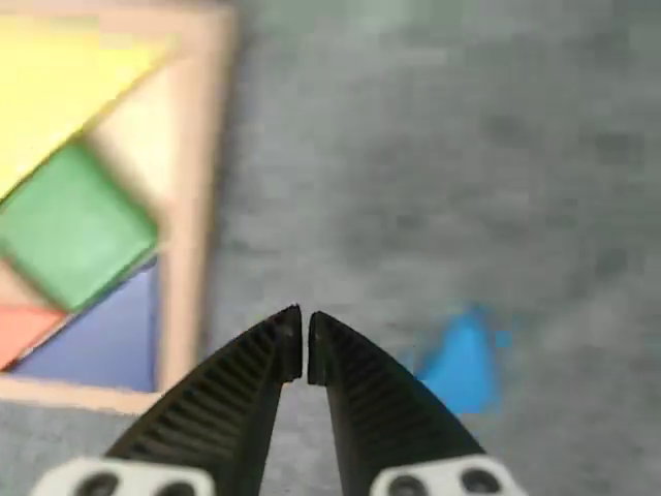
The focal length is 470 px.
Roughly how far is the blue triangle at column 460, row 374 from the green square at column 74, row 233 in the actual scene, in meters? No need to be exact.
0.13
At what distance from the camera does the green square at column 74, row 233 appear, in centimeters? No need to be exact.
14
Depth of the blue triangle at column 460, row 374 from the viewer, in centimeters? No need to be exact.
16
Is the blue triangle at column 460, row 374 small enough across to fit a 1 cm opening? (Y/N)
N
